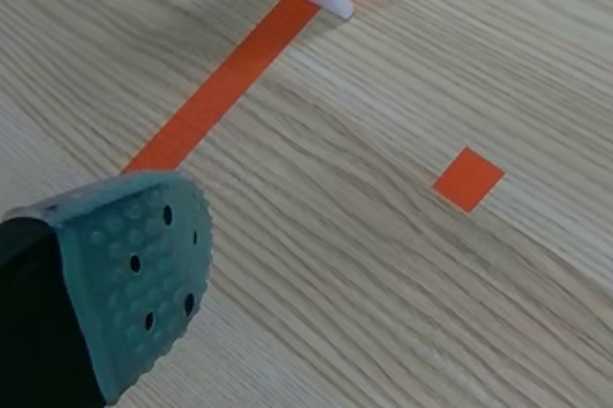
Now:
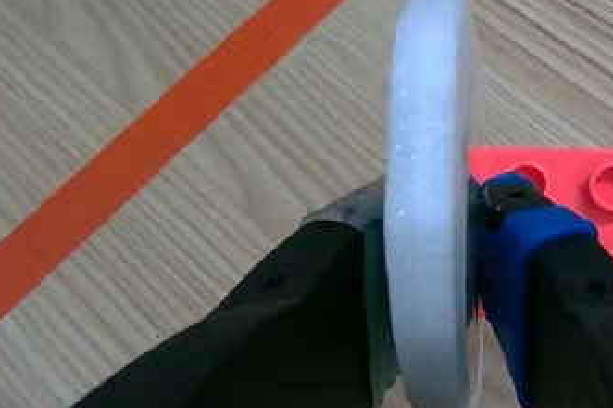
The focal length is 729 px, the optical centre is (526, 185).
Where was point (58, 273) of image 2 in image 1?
[316, 18]
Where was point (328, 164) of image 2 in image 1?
out of view
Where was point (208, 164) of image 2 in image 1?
out of view
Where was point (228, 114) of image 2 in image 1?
out of view
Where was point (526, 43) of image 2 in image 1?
out of view
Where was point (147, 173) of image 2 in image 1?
out of view
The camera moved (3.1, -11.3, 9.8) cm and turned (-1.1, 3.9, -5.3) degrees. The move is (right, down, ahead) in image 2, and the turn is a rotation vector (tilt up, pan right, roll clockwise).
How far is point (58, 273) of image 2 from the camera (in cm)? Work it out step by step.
In image 1: (316, 18)
Lens distortion: too large to triangulate
Depth by eye ≈ 20.8 cm
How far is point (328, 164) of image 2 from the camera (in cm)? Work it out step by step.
In image 1: out of view, so can't triangulate
Depth by eye ≈ 21.6 cm
